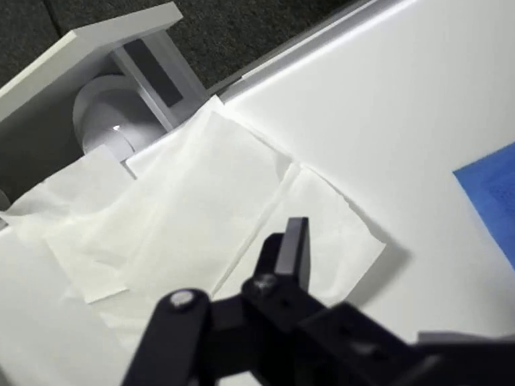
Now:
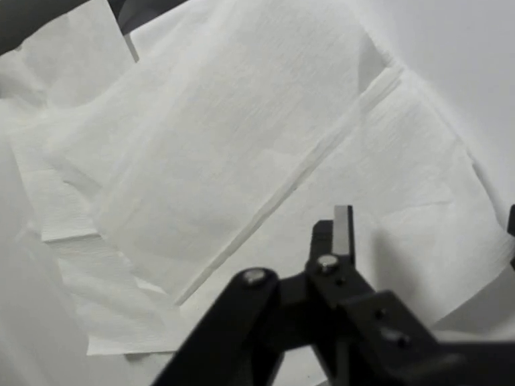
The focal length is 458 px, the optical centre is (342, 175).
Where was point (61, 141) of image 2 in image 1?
[89, 235]
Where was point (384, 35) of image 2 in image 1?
[286, 148]
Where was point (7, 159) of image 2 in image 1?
[43, 253]
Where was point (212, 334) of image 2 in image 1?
on the gripper
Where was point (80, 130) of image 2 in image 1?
[101, 226]
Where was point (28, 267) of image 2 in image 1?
[71, 324]
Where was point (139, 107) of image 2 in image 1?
[142, 205]
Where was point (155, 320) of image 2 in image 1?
hidden
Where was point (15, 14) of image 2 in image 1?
out of view
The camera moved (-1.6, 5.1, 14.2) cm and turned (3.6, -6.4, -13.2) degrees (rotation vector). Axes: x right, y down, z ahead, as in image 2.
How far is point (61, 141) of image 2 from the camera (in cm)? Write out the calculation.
Match in image 1: (89, 235)
Lens distortion: small
With the camera's turn undone = (89, 235) rotated by (-3.6, 6.4, 13.2) degrees = (141, 209)
Shift in x = 141 - 61 = 80 px
Pixels from centre = 141 - 342 = -201 px
Depth = (focal length × move right - pixels from centre × move ahead) / shift = (458 × (-1.6) - (-201) × 14.2) / 80 = (-732.8 - (-2854.2)) / 80 = 2121.4 / 80 = 26.5 cm
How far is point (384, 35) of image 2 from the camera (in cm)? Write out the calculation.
Match in image 1: (286, 148)
Lens distortion: small
With the camera's turn undone = (286, 148) rotated by (-3.6, 6.4, 13.2) degrees = (341, 171)
Shift in y = 171 - 35 = 136 px
Pixels from centre = 171 - 175 = -4 px
Depth = (focal length × move down - pixels from centre × move ahead) / shift = (458 × 5.1 - (-4) × 14.2) / 136 = (2335.8 - (-56.8)) / 136 = 2392.6 / 136 = 17.6 cm
